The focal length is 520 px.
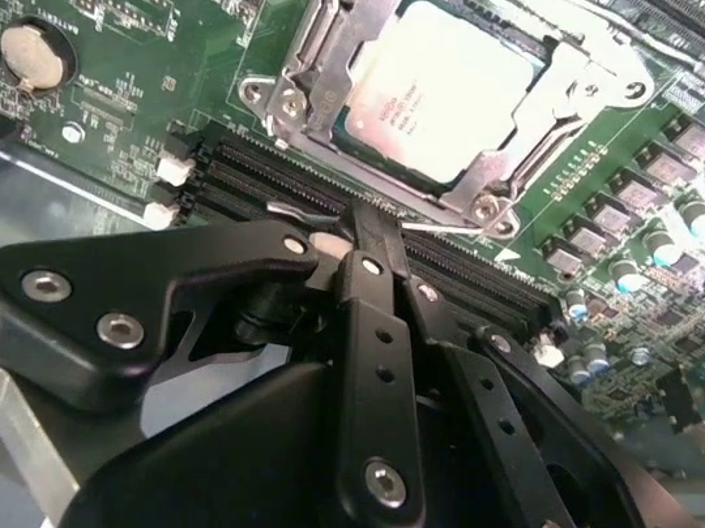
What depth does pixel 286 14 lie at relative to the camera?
0.476 ft

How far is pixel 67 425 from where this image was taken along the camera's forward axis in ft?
0.212

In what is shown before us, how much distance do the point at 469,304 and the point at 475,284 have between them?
0.010 metres

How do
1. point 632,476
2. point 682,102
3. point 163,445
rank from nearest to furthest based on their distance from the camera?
point 163,445 → point 632,476 → point 682,102

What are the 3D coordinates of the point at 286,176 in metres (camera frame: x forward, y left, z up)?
(0.176, 0.023, 0.030)

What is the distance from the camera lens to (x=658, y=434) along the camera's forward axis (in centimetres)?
22.7

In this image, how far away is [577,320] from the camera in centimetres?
20.5

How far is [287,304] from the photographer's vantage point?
0.355 feet

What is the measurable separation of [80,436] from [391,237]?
9.5 cm

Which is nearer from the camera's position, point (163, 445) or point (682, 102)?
point (163, 445)

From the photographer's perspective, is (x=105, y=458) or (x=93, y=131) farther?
(x=93, y=131)

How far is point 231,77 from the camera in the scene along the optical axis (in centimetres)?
15.9

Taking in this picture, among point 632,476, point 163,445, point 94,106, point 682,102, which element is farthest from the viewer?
point 94,106

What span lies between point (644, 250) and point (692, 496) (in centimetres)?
8.8

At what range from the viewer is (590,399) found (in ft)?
0.772

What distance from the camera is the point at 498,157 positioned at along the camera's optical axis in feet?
0.514

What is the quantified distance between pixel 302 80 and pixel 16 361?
11.4 centimetres

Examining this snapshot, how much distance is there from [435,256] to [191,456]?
14.0cm

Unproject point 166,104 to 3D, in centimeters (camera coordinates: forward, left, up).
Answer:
(16.8, 6.2, 5.3)

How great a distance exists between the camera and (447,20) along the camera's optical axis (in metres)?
0.134

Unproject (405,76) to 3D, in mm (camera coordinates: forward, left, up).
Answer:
(144, -15, 53)
